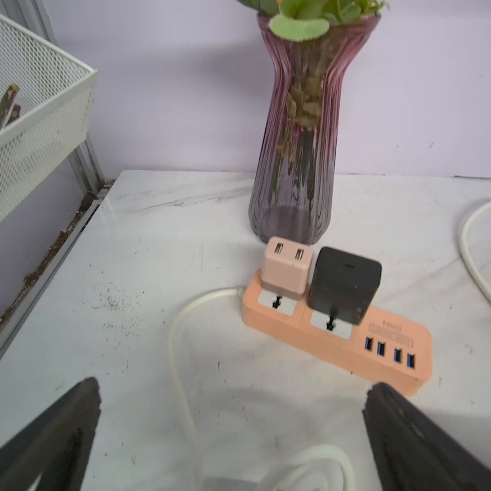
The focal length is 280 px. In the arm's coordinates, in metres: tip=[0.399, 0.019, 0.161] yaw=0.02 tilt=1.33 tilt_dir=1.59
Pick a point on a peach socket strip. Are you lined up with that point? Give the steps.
Peach socket strip: at (399, 361)
Where the gripper would land, going straight down: (239, 490)
Gap right in the image ~ 0.126 m
Gap up in the image ~ 0.067 m
Image right, in the arm's axes = (cos(yaw), sin(yaw)) = (cos(0.02), sin(0.02)) = (1.000, 0.020)
Image up, in the arm's axes = (-sin(yaw), cos(yaw)) = (-0.020, 1.000)
Move = gap right * image right + gap up * image up = 0.126 * (1.000, 0.020) + 0.067 * (-0.020, 1.000) = (0.125, 0.070) m
Goal = tip + move = (0.399, 0.019) + (0.125, 0.070) = (0.524, 0.089) m
Distance to move = sqrt(0.125**2 + 0.070**2) = 0.143 m
Lined up (within 0.02 m)? 0.143 >= 0.02, so no
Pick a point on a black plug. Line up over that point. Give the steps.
Black plug: at (345, 280)
Where the gripper would land, going straight down: (239, 490)
Gap right in the image ~ 0.081 m
Gap up in the image ~ 0.100 m
Image right, in the arm's axes = (cos(yaw), sin(yaw)) = (cos(0.02), sin(0.02)) = (1.000, 0.020)
Image up, in the arm's axes = (-sin(yaw), cos(yaw)) = (-0.020, 1.000)
Move = gap right * image right + gap up * image up = 0.081 * (1.000, 0.020) + 0.100 * (-0.020, 1.000) = (0.079, 0.102) m
Goal = tip + move = (0.399, 0.019) + (0.079, 0.102) = (0.478, 0.121) m
Distance to move = sqrt(0.079**2 + 0.102**2) = 0.129 m
Already lined up (within 0.02 m)? 0.129 >= 0.02, so no
